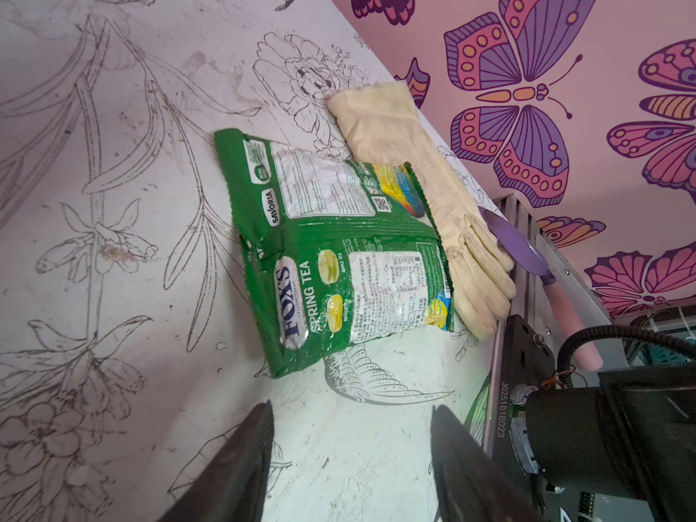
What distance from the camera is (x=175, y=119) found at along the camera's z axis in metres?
0.17

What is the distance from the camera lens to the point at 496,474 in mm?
65

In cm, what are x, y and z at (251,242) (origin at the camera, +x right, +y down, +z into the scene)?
(-5.2, -0.9, 15.7)

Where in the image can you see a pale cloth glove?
(425,181)

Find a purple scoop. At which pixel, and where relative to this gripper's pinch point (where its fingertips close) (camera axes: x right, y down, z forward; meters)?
(520,251), offset (0.191, -0.059, 0.227)

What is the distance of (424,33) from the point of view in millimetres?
362

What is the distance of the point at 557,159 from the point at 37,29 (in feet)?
1.62

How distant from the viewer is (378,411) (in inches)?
7.10

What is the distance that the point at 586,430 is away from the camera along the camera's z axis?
194 millimetres

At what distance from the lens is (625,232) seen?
1.318ft

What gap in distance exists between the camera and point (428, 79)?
1.288 feet

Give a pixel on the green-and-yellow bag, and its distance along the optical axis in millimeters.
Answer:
[338,253], 158 millimeters

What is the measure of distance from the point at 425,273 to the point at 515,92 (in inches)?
12.20

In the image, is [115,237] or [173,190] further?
[173,190]

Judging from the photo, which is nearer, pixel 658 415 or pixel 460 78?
pixel 658 415

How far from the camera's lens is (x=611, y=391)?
7.16 inches

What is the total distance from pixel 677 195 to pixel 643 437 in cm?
34.6

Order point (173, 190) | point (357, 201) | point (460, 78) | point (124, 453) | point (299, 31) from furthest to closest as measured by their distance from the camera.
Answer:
1. point (460, 78)
2. point (299, 31)
3. point (357, 201)
4. point (173, 190)
5. point (124, 453)

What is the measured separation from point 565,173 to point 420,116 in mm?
217

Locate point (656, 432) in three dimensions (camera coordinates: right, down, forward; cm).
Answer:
(17.0, 8.8, 15.9)
